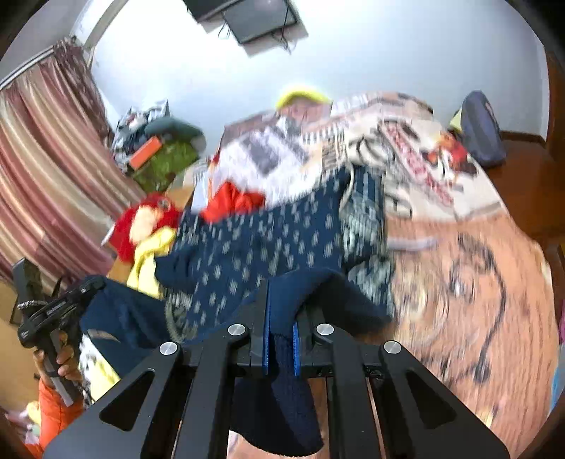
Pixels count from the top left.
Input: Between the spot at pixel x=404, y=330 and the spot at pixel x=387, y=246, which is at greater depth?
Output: the spot at pixel x=387, y=246
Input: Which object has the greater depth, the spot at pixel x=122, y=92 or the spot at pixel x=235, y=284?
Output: the spot at pixel x=122, y=92
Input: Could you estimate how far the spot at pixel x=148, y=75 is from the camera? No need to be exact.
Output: 121 cm
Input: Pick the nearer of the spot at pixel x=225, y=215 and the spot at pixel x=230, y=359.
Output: the spot at pixel x=230, y=359
